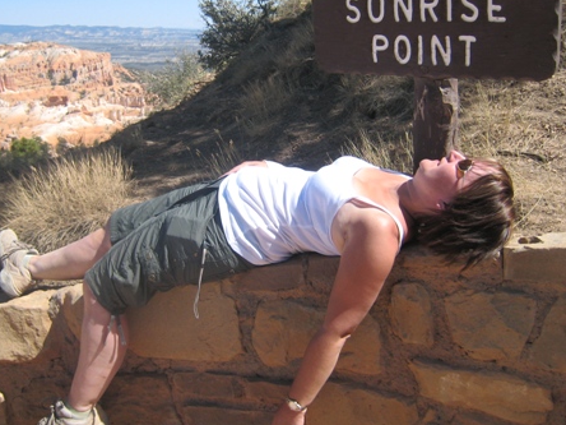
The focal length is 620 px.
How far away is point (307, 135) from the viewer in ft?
15.7

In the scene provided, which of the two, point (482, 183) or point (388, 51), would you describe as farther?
point (388, 51)

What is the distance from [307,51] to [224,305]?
15.4ft

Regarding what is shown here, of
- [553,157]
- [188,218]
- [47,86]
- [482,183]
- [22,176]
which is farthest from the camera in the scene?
[47,86]

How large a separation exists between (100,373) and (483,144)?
220 centimetres

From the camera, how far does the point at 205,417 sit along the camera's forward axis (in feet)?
8.27

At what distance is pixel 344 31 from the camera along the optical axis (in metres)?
2.29

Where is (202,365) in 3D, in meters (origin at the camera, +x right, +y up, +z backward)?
(-0.32, -0.60, -2.46)

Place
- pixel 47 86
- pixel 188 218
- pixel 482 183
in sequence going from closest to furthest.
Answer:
pixel 482 183 → pixel 188 218 → pixel 47 86

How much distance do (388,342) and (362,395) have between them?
0.22 m

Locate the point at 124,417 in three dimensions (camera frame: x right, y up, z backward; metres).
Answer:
(-0.66, -0.85, -2.61)

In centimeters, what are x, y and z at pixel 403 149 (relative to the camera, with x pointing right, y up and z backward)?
(70, 36, -365)

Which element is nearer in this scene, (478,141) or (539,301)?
(539,301)

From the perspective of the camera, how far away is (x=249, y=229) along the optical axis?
212 cm

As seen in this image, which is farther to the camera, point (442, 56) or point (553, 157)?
point (553, 157)

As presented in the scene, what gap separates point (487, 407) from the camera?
2094mm

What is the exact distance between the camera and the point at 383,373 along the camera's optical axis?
7.29ft

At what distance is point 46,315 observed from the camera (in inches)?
100

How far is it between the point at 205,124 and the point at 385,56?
4377 millimetres

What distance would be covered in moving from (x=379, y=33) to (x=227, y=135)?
3.49 m

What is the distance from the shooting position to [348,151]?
3.99 metres

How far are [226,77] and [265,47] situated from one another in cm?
67

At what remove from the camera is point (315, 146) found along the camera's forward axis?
449cm
